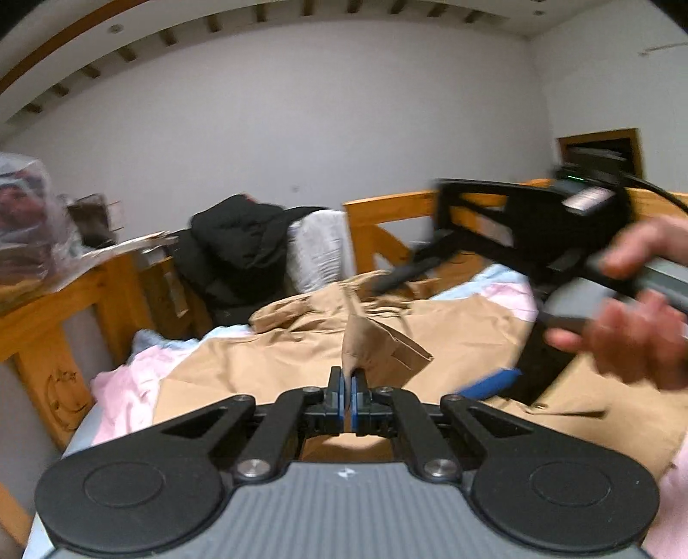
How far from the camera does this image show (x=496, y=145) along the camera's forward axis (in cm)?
218.6

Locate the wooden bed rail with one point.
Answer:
(52, 327)

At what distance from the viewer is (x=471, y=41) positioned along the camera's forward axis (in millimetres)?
1931

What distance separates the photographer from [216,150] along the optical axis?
6.174 feet

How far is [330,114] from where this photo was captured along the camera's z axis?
1.950m

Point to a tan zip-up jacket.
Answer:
(293, 348)

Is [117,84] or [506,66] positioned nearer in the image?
[117,84]

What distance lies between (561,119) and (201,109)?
302.7 centimetres

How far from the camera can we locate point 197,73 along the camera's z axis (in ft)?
5.567

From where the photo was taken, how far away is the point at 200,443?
0.065 metres

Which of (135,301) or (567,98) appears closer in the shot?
(135,301)

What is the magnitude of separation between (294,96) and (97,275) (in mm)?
1951

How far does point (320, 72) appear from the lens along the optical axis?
6.094 feet

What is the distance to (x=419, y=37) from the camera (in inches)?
73.83

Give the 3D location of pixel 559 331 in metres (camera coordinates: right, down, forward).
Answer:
(0.106, 0.017, 0.135)

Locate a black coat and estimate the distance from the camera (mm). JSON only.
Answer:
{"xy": [241, 254], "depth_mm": 799}

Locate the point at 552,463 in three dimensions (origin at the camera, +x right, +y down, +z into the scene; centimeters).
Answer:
(4.5, 3.6, 5.3)

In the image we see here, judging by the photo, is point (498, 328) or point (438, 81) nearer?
point (498, 328)

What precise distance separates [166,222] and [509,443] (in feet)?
7.754

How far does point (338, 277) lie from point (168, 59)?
7.424ft
